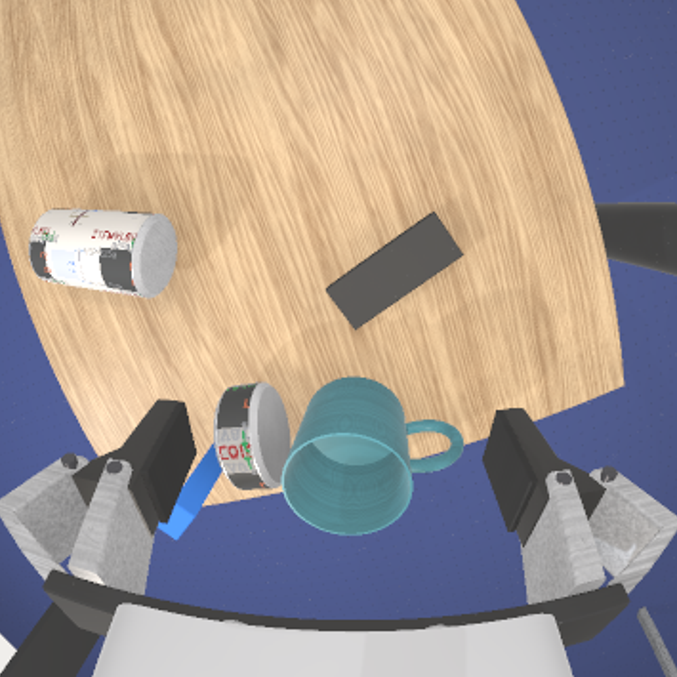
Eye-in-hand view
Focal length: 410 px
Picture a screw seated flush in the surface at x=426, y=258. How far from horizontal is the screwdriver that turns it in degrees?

~90°

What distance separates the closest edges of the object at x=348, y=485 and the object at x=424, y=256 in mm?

~45 millimetres

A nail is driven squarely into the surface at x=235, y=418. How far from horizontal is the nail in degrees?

~42°

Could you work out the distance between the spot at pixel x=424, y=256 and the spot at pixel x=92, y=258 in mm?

~245 millimetres

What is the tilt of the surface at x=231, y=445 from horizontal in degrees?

~22°

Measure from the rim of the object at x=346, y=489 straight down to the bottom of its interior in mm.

~89 millimetres

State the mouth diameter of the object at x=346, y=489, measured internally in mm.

~85 millimetres

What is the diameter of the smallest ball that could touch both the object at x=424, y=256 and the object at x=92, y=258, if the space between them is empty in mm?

~130 millimetres

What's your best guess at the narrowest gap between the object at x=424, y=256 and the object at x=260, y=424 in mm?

~81 millimetres

